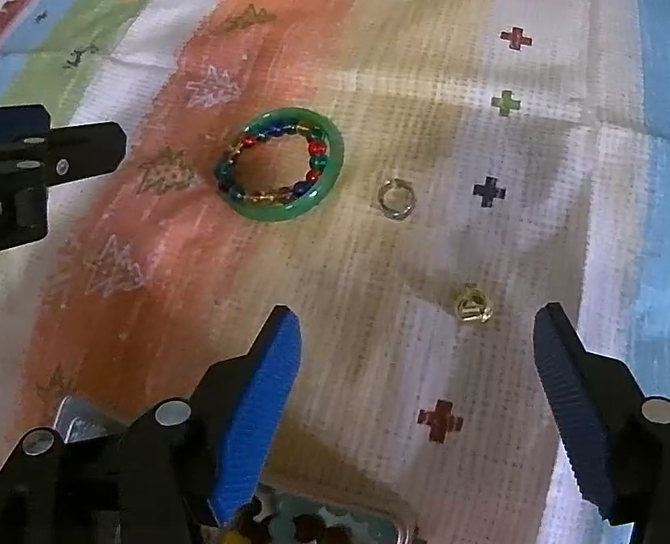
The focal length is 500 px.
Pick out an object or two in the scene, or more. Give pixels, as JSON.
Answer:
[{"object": "silver ring", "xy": [397, 200]}, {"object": "small gold ring", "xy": [473, 306]}, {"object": "green bangle", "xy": [327, 171]}, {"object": "multicoloured bead bracelet", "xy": [265, 160]}]

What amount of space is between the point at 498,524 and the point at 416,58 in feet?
0.843

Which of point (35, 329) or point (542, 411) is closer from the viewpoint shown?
point (542, 411)

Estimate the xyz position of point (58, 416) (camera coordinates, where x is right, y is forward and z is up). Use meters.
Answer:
(-0.114, 0.173, -0.061)

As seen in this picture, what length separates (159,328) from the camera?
9.88 inches

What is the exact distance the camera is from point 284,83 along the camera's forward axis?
0.960 ft

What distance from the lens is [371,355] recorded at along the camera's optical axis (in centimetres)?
22.5

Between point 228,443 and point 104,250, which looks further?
point 104,250

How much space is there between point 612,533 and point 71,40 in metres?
0.508

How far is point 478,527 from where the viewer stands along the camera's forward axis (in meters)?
0.185

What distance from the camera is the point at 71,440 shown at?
0.577 feet

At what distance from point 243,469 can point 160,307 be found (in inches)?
7.28

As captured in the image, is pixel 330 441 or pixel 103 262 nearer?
pixel 330 441

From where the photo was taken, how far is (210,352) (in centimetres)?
24.2

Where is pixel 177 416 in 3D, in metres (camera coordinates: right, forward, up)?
(-0.029, 0.085, -0.027)

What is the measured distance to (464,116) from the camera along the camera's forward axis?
0.835 ft

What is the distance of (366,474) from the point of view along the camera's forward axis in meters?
0.209

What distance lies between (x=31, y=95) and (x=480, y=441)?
41.2 cm
